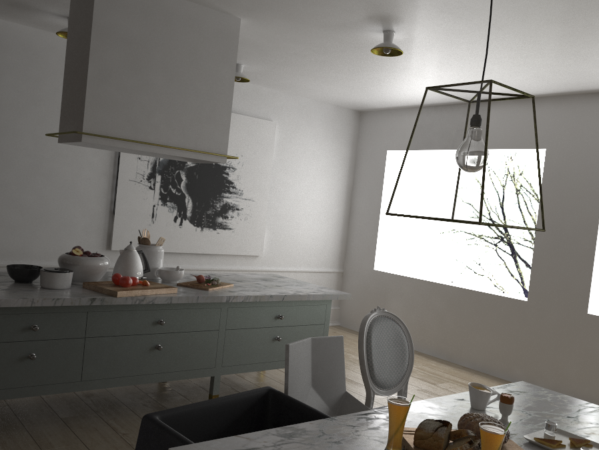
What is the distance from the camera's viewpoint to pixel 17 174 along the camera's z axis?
14.4ft

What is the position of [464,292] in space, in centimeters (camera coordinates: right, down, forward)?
(149, 61, 538)

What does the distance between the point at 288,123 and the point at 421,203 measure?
4.49m

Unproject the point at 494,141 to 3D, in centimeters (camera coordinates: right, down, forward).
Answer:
(172, -73, 524)

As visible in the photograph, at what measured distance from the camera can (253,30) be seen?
3861 millimetres

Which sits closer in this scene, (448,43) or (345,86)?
(448,43)

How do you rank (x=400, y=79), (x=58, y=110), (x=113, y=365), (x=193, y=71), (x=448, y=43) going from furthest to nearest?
1. (x=400, y=79)
2. (x=58, y=110)
3. (x=448, y=43)
4. (x=193, y=71)
5. (x=113, y=365)

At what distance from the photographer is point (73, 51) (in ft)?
10.8

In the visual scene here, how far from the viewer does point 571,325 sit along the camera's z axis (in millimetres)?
4618

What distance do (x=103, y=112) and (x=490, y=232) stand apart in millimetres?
3880

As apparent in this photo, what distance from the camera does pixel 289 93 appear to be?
19.4 feet

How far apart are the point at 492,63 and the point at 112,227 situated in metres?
3.17

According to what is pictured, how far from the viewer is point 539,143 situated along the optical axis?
16.2 ft

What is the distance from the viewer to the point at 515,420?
6.99ft

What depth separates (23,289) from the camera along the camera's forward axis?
2.85 metres

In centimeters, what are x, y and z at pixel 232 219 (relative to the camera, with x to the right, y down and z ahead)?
(-63, -5, 557)

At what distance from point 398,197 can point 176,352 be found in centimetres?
203

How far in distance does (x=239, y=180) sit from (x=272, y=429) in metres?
3.96

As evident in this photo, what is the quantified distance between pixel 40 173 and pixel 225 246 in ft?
5.79

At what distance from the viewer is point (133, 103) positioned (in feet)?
10.7

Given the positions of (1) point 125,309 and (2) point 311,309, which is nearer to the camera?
(1) point 125,309

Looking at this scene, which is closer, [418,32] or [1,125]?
[418,32]

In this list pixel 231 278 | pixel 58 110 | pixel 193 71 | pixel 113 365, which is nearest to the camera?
pixel 113 365
